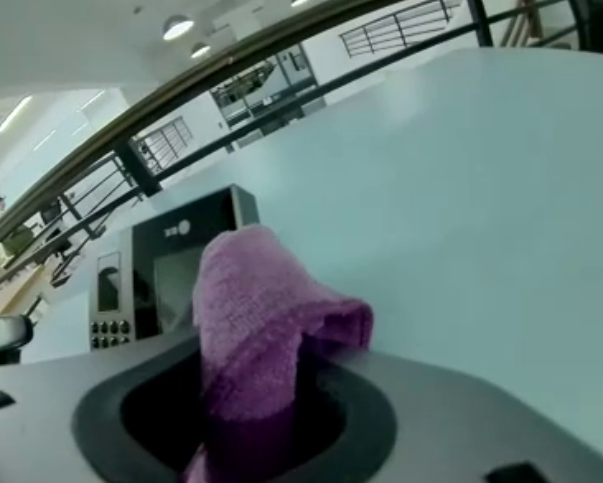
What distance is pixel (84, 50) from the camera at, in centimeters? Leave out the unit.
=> 185
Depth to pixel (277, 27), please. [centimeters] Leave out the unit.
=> 53
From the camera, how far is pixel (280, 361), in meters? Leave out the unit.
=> 0.09
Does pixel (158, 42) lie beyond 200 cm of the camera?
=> Yes
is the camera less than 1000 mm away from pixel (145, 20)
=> No
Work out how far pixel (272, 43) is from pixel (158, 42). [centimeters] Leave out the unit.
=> 482
